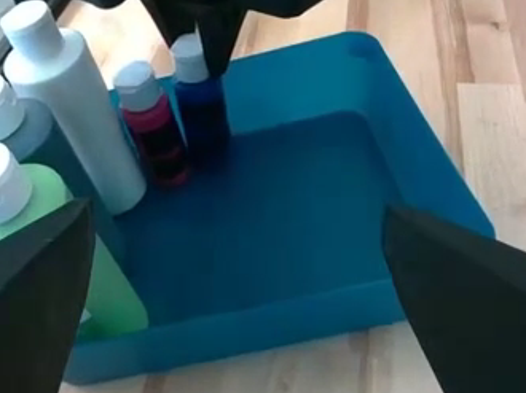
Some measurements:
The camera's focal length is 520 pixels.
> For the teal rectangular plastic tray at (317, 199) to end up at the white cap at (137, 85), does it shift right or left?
left
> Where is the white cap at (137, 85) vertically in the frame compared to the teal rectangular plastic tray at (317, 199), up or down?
up
